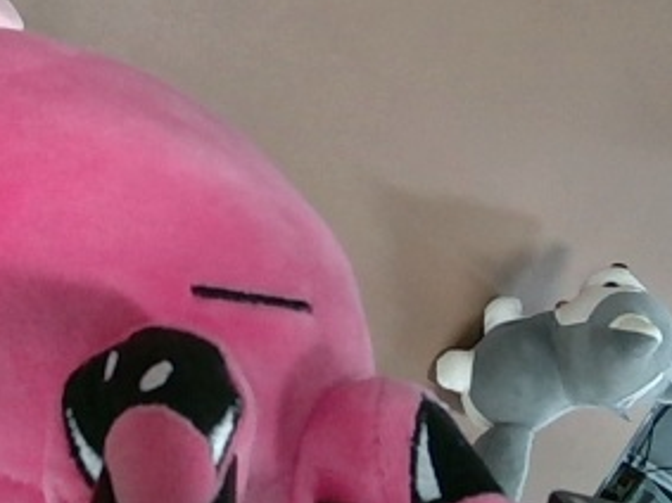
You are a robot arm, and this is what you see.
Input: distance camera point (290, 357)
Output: 7.7 in
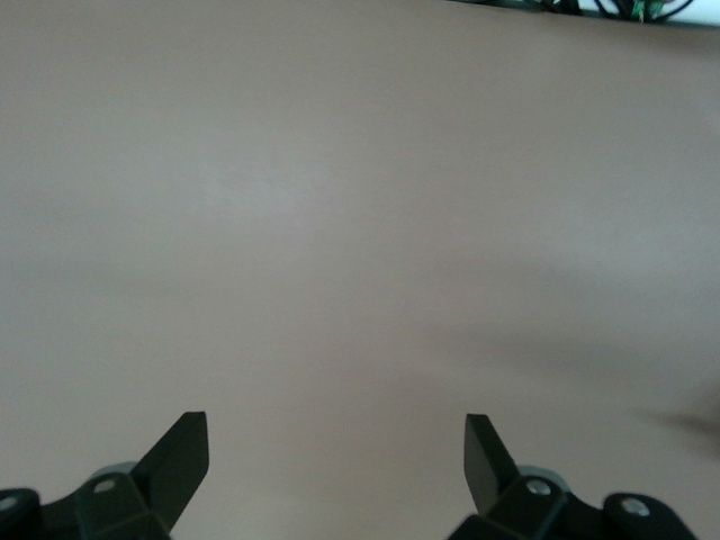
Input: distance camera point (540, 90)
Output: 20.4 in
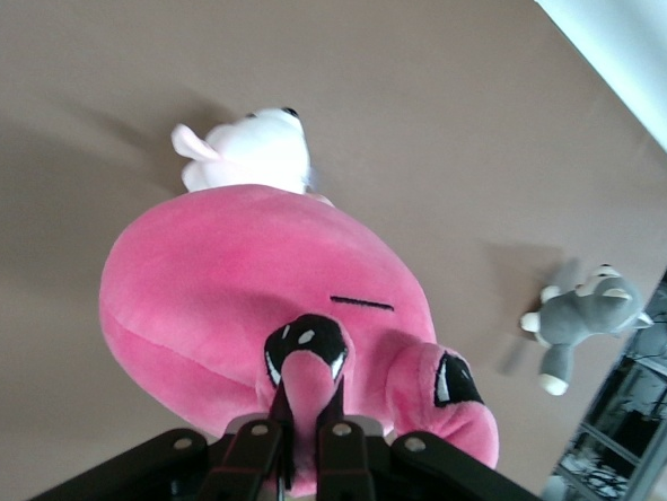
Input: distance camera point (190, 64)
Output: 19.6 in
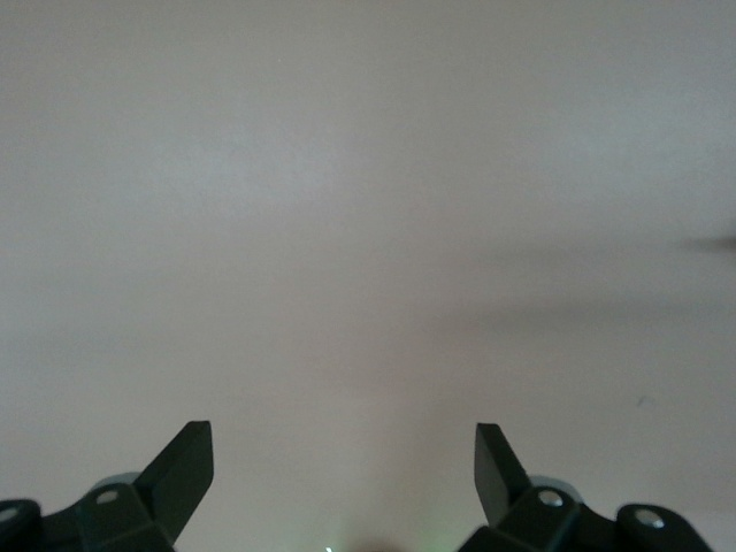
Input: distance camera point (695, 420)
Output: 24.5 in
